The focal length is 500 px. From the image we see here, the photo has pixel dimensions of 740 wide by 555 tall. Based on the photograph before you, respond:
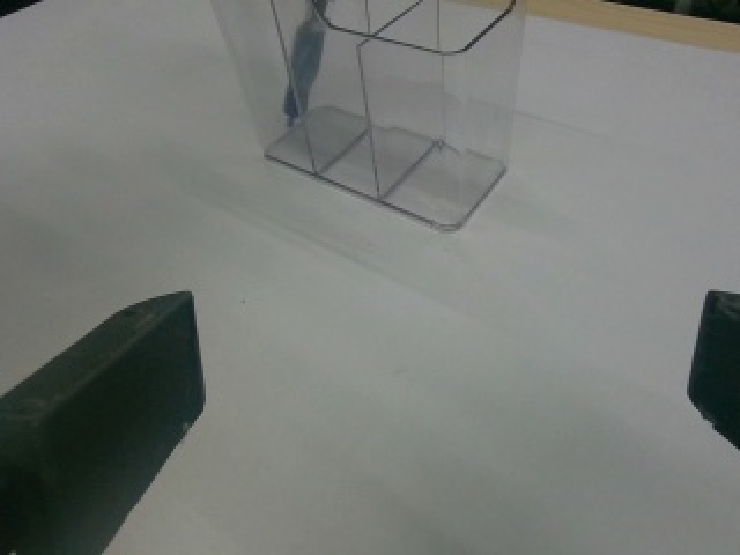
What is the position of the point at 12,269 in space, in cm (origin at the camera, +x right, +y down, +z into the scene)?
(-17.4, -0.4, 25.4)

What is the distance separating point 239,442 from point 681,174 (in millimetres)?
238

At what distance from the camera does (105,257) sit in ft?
0.826

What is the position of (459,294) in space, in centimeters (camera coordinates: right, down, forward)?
(3.8, 0.7, 21.1)

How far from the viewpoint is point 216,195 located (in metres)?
0.273

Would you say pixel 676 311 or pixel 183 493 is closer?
pixel 183 493

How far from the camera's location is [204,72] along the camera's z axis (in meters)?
0.364

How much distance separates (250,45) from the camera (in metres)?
0.227

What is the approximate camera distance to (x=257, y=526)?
0.163 m

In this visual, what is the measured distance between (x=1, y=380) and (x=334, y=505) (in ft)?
0.493

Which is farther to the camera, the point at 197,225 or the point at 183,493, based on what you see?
the point at 197,225

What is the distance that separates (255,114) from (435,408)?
0.177m

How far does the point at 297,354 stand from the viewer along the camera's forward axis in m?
0.202

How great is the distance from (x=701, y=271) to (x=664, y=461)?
0.290ft

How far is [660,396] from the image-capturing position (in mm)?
172

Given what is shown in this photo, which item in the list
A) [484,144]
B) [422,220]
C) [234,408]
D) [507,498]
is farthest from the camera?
[422,220]

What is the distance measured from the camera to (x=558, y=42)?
1.107 ft

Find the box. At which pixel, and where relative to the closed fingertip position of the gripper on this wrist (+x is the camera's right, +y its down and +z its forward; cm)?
(431, 105), offset (0.8, -7.1, 7.6)
